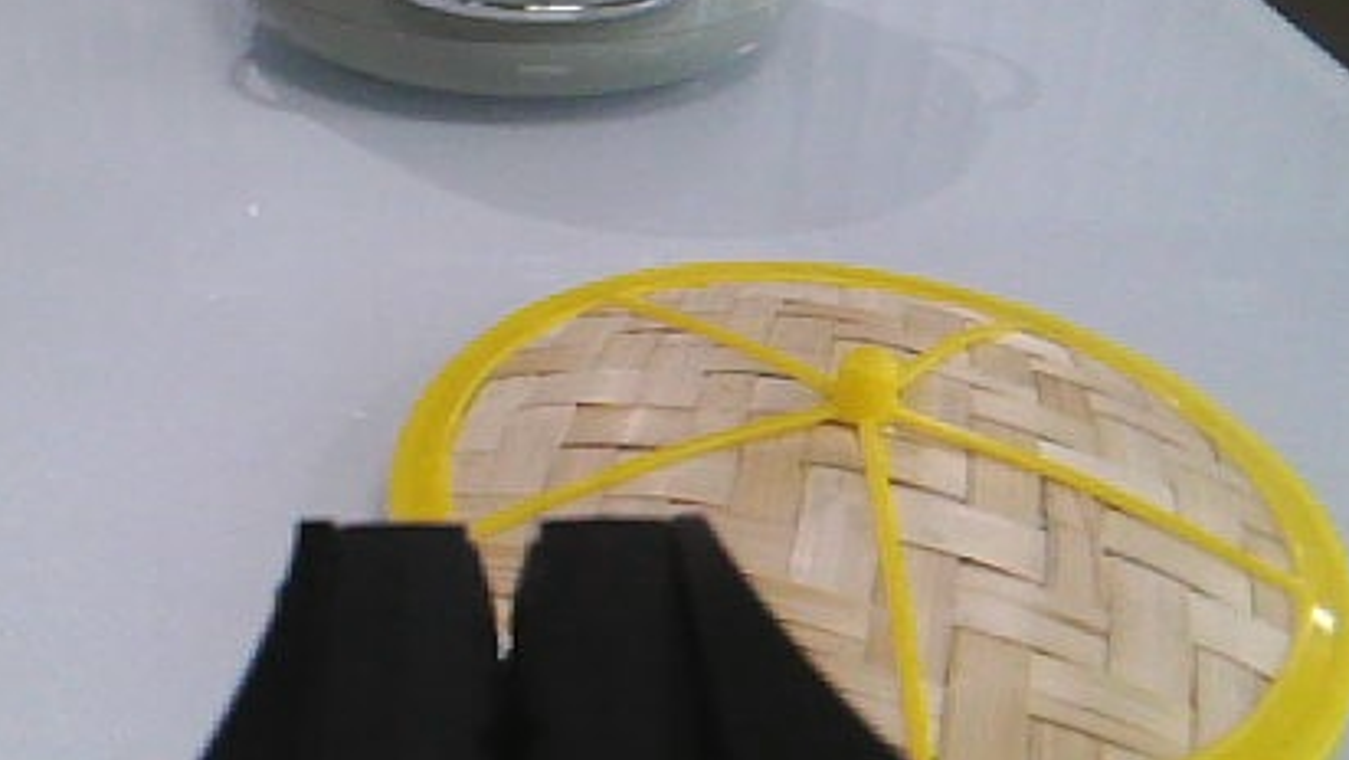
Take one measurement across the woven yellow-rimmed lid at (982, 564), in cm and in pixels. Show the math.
True size: about 21.7 cm
Edge pixels: (501, 324), (1336, 740)
Size in the image = sqrt((1336 - 501)^2 + (740 - 324)^2) = 933 px
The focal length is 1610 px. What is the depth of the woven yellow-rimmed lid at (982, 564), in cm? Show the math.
Distance = focal length * true size / size in the image = 1610 * 21.7 / 933 = 37.4 cm
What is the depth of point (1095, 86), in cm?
66.5
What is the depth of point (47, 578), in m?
0.38
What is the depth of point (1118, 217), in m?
0.56
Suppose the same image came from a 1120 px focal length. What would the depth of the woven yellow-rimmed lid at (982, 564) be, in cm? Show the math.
Distance = focal length * true size / size in the image = 1120 * 21.7 / 933 = 26.0 cm
